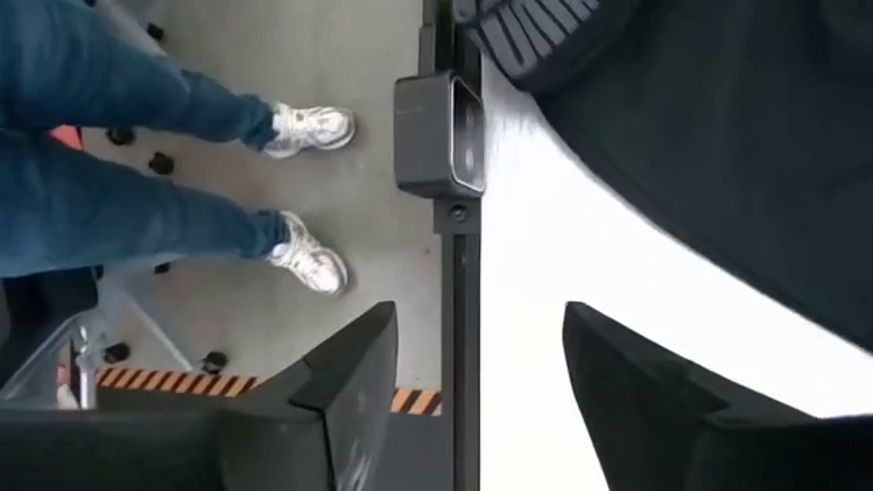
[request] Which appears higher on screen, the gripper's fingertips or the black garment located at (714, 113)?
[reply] the black garment located at (714, 113)
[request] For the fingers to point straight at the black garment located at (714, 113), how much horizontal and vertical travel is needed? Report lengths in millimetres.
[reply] right: 104 mm, then up: 44 mm
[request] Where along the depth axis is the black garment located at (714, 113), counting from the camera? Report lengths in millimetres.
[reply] 183 mm
